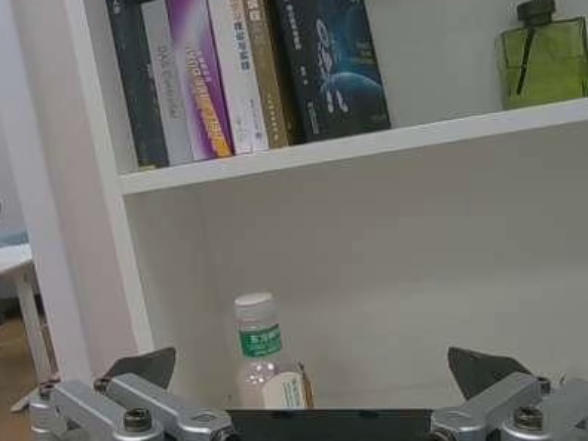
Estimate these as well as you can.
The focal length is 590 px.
1. Identify the one closer to the camera: the spot at pixel [363, 73] or the spot at pixel [263, 211].
spot at pixel [363, 73]
2. how far away is the spot at pixel [466, 144] from the spot at pixel [263, 211]
I need it in cm. Leave out the unit.
27.3
3. From the camera, how far is the spot at pixel [466, 144] in cm? Leave out the unit.
66.2
